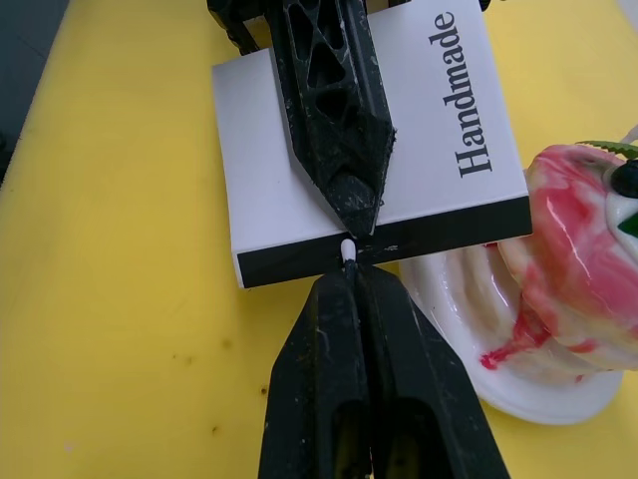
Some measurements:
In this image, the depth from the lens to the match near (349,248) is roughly 103 millimetres.
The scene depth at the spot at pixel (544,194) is 130 millimetres.
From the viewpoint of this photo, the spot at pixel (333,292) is 81 millimetres away.
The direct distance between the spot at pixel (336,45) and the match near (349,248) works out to 53 millimetres.
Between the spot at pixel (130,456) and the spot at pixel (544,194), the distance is 159 millimetres.
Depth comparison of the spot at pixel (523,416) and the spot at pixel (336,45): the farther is the spot at pixel (523,416).
